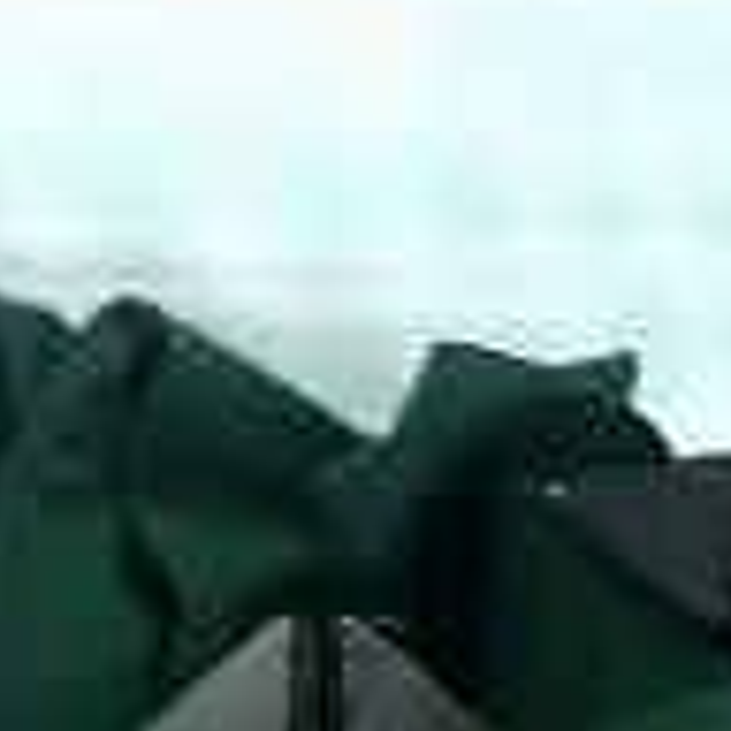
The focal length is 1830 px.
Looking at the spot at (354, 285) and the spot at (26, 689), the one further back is the spot at (354, 285).
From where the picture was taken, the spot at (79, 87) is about 645 mm away.
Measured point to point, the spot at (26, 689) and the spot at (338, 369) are 191 mm apart.
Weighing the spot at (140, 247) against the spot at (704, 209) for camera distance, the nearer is the spot at (140, 247).
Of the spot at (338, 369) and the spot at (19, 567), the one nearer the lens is the spot at (19, 567).
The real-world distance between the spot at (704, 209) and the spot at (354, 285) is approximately 220 mm.
